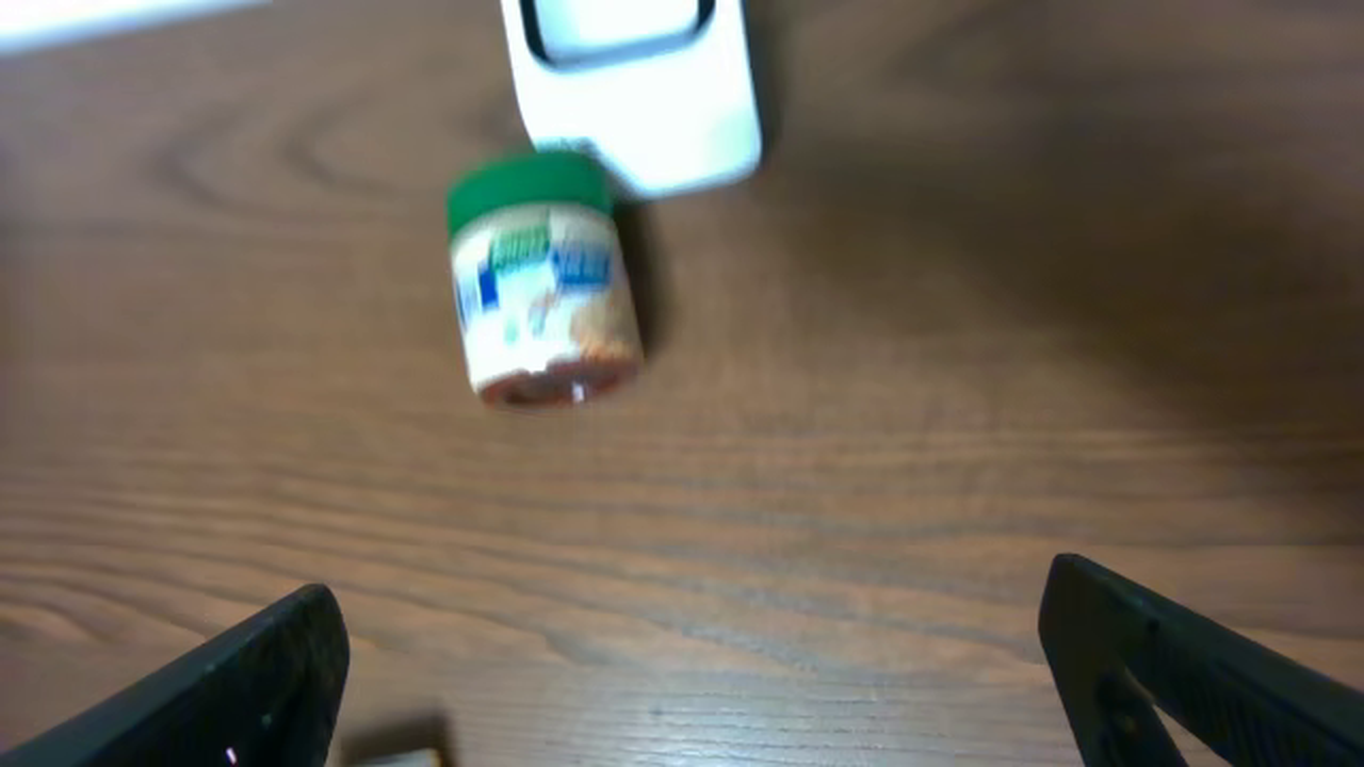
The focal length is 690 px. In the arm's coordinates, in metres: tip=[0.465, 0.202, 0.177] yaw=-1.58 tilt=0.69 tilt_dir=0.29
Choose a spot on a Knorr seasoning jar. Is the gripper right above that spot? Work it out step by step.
Knorr seasoning jar: pixel (542, 286)
Spot straight below the gripper: (787, 574)
Error right in the picture ~ -0.078 m
Error up in the picture ~ 0.099 m
Picture right, in the arm's axes = (cos(yaw), sin(yaw)) = (cos(-1.58), sin(-1.58)) = (-0.009, -1.000)
Picture up, in the arm's axes = (-sin(yaw), cos(yaw)) = (1.000, -0.009)
Move = error right * picture right + error up * picture up = -0.078 * (-0.009, -1.000) + 0.099 * (1.000, -0.009) = (0.100, 0.077) m
New position = tip + move = (0.465, 0.202) + (0.100, 0.077) = (0.565, 0.279) m
Distance to move = sqrt(0.100**2 + 0.077**2) = 0.126 m
Lined up (within 0.02 m)? 0.126 >= 0.02, so no
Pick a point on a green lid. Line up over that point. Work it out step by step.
Green lid: pixel (542, 177)
Spot straight below the gripper: (787, 574)
Error right in the picture ~ -0.082 m
Error up in the picture ~ 0.144 m
Picture right, in the arm's axes = (cos(yaw), sin(yaw)) = (cos(-1.58), sin(-1.58)) = (-0.009, -1.000)
Picture up, in the arm's axes = (-sin(yaw), cos(yaw)) = (1.000, -0.009)
Move = error right * picture right + error up * picture up = -0.082 * (-0.009, -1.000) + 0.144 * (1.000, -0.009) = (0.145, 0.081) m
New position = tip + move = (0.465, 0.202) + (0.145, 0.081) = (0.610, 0.283) m
Distance to move = sqrt(0.145**2 + 0.081**2) = 0.166 m
Lined up to begin with (within 0.02 m)? 0.166 >= 0.02, so no
